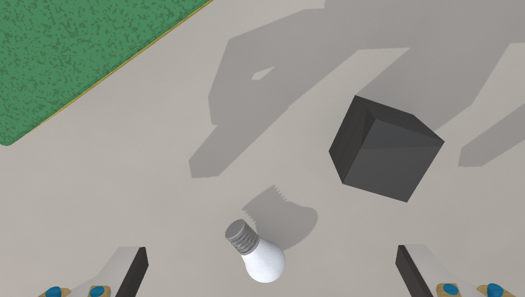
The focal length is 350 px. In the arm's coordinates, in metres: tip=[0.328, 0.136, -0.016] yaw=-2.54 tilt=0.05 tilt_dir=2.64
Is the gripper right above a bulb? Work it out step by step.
Bulb: pixel (256, 252)
Spot straight below the gripper: (269, 215)
Gap right in the image ~ -0.006 m
Gap up in the image ~ -0.009 m
Image right, in the arm's axes = (cos(yaw), sin(yaw)) = (cos(-2.54), sin(-2.54)) = (-0.824, -0.566)
Image up, in the arm's axes = (-sin(yaw), cos(yaw)) = (0.566, -0.824)
Move = gap right * image right + gap up * image up = -0.006 * (-0.824, -0.566) + (-0.009) * (0.566, -0.824) = (0.000, 0.011) m
Goal = tip + move = (0.328, 0.136) + (0.000, 0.011) = (0.328, 0.147) m
Distance to move = sqrt(0.000**2 + 0.011**2) = 0.011 m
Lined up (within 0.02 m)? 0.011 < 0.02, so yes
